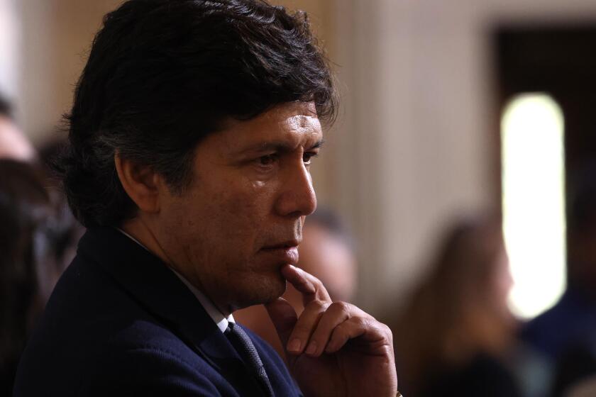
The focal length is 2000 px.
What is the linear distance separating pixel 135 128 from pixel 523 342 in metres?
7.26

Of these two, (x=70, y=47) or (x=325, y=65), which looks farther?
(x=70, y=47)

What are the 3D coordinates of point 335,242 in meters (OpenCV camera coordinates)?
(0.15, 0.18, 8.12)

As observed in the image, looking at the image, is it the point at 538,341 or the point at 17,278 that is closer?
the point at 17,278

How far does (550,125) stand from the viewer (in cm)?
1708

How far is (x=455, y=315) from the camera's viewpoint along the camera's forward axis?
9.81m

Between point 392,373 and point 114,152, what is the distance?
2.76 feet

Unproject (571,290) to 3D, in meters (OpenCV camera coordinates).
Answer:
(1.47, 0.49, 10.70)

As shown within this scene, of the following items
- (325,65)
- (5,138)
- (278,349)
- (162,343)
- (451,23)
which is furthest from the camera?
(451,23)

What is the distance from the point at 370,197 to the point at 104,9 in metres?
2.63

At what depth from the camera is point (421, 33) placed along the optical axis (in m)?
16.2

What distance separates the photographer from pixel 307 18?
13.5 ft

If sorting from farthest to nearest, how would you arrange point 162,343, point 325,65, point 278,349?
point 278,349, point 325,65, point 162,343

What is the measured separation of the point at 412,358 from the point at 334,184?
6556 mm

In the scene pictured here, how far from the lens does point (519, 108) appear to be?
16.8 m

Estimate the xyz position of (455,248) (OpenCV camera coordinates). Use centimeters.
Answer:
(81, 26, 1030)

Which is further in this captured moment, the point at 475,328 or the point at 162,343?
the point at 475,328

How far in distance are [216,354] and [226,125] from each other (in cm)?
41

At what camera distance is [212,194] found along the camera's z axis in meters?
3.65

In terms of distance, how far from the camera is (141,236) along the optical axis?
3.79 metres

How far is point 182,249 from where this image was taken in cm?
372

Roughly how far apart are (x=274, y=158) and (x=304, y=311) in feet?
1.57

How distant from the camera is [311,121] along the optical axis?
3824 mm
